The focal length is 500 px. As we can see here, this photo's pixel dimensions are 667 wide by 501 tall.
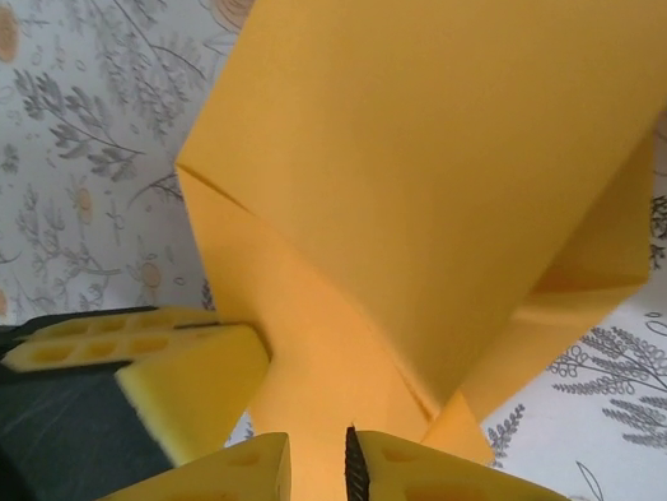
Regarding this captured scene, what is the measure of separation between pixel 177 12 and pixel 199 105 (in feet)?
0.116

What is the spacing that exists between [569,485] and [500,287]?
6.7cm

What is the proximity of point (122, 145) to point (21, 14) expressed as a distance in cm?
10.1

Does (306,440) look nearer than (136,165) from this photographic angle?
Yes

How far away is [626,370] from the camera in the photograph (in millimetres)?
121

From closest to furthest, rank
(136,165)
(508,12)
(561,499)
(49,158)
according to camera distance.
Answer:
(561,499), (508,12), (136,165), (49,158)

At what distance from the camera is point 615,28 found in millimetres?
92

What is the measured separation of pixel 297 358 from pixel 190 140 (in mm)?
65

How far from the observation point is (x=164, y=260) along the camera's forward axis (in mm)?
212

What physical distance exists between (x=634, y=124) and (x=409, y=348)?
64mm

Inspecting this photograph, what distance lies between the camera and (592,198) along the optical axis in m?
0.094

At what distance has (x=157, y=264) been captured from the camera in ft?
0.705

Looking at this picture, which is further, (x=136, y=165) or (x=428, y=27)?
(x=136, y=165)

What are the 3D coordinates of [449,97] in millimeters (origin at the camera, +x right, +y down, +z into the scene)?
(24, -31, 104)

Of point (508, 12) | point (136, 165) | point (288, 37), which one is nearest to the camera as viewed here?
point (508, 12)

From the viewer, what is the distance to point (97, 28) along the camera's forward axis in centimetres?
21.3

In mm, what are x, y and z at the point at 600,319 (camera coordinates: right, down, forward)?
(64, 17, 120)

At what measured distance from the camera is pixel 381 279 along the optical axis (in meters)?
0.117

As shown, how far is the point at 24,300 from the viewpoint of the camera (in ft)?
0.963

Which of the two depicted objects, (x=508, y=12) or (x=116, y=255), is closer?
(x=508, y=12)

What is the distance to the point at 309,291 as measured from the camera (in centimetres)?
13.0

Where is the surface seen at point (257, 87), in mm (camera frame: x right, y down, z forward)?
(-19, -41, 125)

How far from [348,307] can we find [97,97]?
16.8 centimetres
